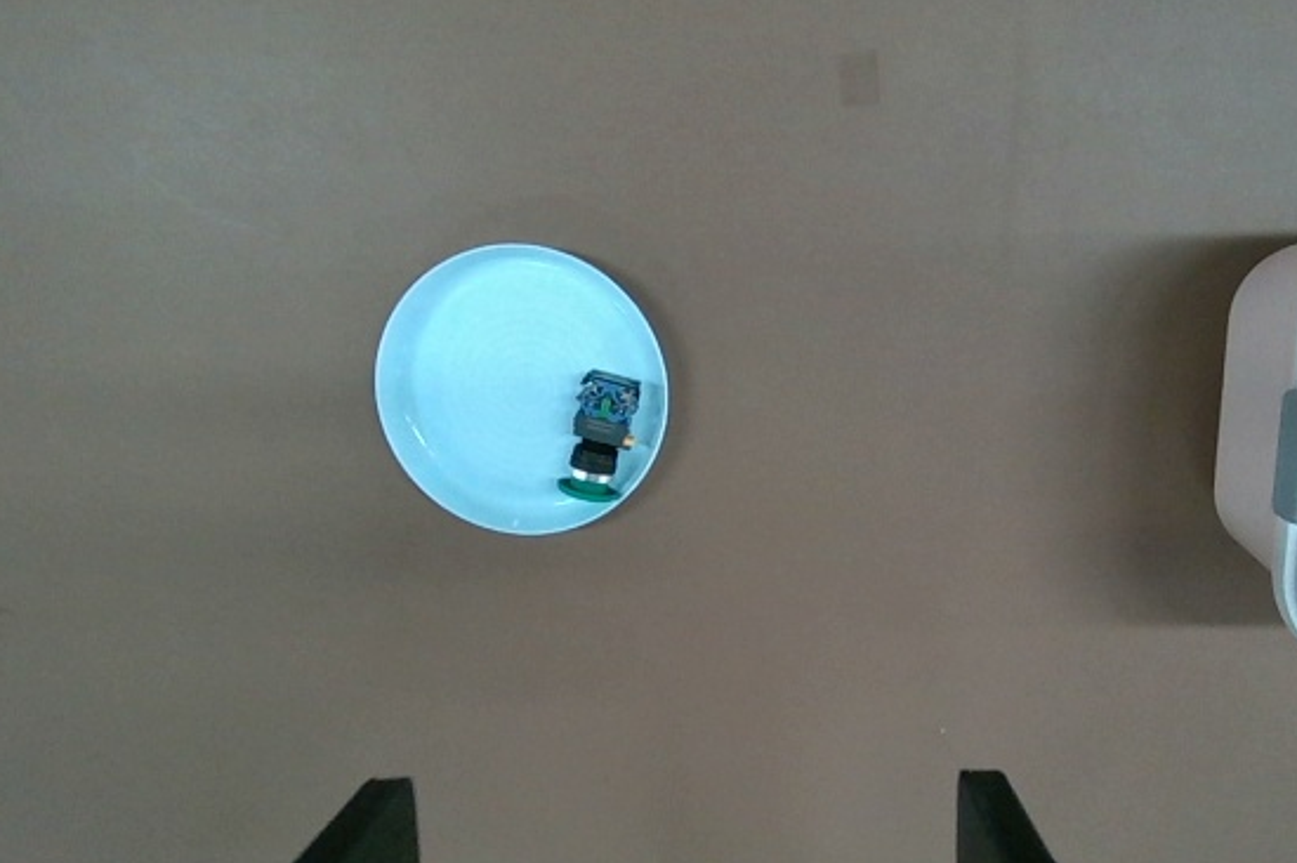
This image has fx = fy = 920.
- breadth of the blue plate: 183 mm
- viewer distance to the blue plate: 575 mm
